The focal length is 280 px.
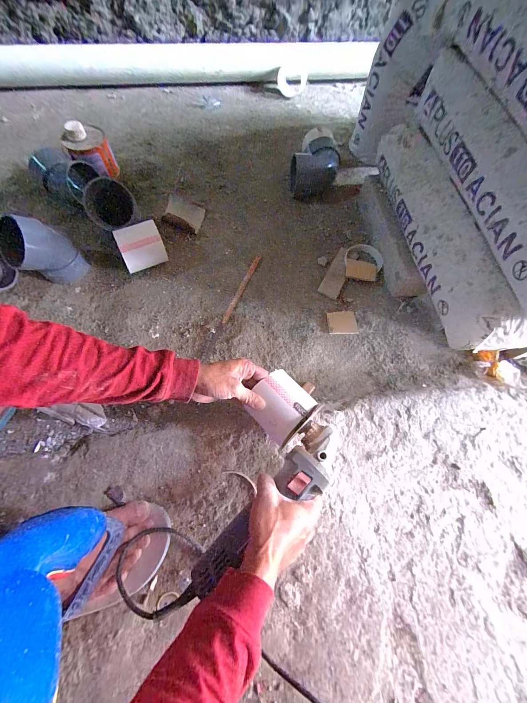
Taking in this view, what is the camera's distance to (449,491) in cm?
47.9

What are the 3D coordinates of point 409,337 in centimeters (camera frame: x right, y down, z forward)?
(33.0, -3.3, 63.9)

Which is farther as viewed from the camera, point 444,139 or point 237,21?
point 237,21

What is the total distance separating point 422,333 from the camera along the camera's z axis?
646 mm

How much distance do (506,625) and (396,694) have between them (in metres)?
0.19

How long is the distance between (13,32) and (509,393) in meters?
1.83

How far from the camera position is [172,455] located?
1.542 feet

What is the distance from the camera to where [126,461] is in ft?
1.51

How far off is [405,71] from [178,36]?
84.7cm

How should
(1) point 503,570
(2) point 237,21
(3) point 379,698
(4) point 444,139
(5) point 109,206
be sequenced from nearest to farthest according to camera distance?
(3) point 379,698, (1) point 503,570, (4) point 444,139, (5) point 109,206, (2) point 237,21

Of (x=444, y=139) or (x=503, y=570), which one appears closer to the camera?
(x=503, y=570)

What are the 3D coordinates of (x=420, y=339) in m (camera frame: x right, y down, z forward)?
(0.353, -0.027, 0.640)

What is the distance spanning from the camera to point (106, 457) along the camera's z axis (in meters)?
0.46

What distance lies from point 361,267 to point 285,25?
1.17 m

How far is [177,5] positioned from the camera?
1.03 metres

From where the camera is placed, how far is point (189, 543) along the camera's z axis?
0.42 meters

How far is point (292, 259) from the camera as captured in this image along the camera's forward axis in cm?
70.7

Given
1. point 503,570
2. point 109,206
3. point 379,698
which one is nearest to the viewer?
point 379,698

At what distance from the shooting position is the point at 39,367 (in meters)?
0.30

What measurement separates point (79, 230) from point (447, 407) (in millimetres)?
922

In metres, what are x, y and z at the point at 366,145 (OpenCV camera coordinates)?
(0.324, -0.648, 0.895)

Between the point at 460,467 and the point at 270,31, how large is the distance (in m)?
1.58
